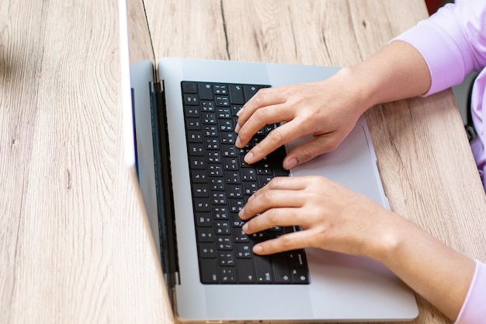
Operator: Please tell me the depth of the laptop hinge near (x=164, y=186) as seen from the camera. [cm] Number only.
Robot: 100.5
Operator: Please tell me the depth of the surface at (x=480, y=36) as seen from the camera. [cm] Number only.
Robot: 113.9
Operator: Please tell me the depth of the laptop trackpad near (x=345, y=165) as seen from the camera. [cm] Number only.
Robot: 109.0
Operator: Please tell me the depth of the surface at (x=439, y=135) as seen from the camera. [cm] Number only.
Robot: 113.8
